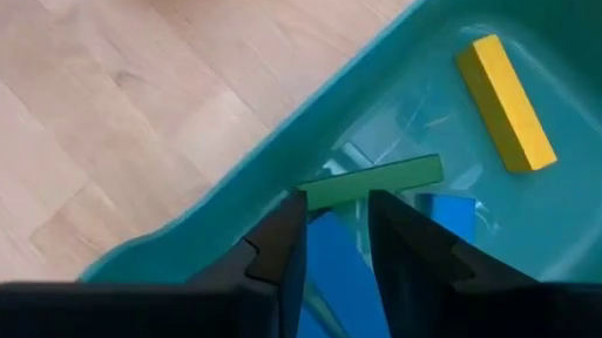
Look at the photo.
**Question:** Which of the two, the yellow block at column 525, row 148 or the green block at column 412, row 173, is farther from the gripper's fingertips right now?
**Answer:** yellow block

**Question:** In the wrist camera image, does the blue block at column 339, row 272 need to be moved right or left to be at the yellow block at column 525, row 148?
**Answer:** right

**Question:** Can you tell me whether the gripper should move up or down in the image to get closer to the blue block at column 339, row 272?
**Answer:** down

**Question:** Advancing 30 mm: do the gripper fingertips stop short of the blue block at column 339, row 272? Answer yes or no.
**Answer:** yes

